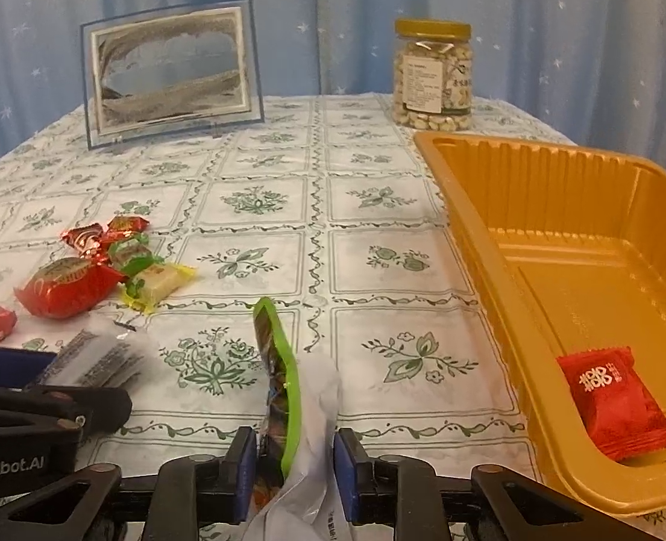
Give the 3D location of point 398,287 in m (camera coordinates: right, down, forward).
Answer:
(0.037, 0.009, 0.254)

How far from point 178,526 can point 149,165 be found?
0.430 meters

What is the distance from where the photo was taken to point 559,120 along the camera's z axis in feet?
2.721

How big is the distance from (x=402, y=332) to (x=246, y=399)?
8.4 centimetres

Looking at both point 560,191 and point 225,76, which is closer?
point 560,191

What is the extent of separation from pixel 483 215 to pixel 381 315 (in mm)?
127

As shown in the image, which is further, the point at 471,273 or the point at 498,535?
the point at 471,273

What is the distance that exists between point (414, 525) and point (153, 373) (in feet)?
0.542

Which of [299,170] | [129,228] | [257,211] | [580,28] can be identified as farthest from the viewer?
[580,28]

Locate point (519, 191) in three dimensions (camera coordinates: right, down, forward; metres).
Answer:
(0.133, -0.059, 0.301)

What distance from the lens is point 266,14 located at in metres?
0.648

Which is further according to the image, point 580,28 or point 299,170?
point 580,28

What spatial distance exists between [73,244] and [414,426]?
0.865 feet

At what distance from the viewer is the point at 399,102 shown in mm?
531

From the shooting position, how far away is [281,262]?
0.277 meters

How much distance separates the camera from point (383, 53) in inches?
29.71

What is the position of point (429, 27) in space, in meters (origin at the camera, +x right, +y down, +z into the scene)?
(0.116, -0.286, 0.465)

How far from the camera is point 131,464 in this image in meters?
0.155

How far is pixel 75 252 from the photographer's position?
0.300 meters

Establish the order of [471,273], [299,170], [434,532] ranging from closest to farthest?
[434,532] < [471,273] < [299,170]

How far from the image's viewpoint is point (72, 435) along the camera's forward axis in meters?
0.107

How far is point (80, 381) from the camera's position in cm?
16.6

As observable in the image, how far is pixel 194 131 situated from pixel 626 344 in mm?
495
